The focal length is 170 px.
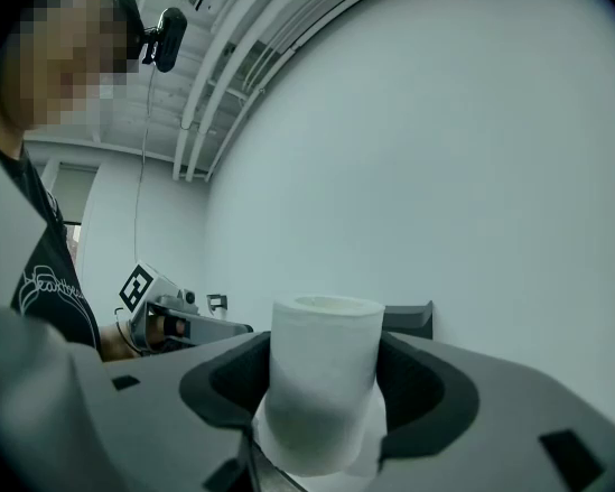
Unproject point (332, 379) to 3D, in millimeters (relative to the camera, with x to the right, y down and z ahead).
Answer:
(10, 58, 62)

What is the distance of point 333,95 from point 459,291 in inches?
27.44

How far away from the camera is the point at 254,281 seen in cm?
74.1

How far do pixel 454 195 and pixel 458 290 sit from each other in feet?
0.530

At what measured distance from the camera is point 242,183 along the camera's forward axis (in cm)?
104.4

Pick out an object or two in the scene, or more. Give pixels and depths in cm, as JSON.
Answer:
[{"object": "toilet paper roll", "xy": [322, 377], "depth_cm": 6.2}]

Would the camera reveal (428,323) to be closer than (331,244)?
Yes

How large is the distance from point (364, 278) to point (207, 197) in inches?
97.43

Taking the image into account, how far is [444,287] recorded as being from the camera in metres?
0.223

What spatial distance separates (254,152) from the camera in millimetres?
973

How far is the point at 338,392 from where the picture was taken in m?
0.062

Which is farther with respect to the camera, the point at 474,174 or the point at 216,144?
the point at 216,144

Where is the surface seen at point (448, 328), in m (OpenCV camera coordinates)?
(0.230, 0.137, 0.205)

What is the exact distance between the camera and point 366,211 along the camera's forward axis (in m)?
0.357

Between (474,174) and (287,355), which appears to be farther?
(474,174)

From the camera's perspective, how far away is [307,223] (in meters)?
0.507

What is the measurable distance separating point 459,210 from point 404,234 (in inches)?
4.22

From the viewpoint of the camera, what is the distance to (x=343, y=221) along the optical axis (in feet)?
1.329
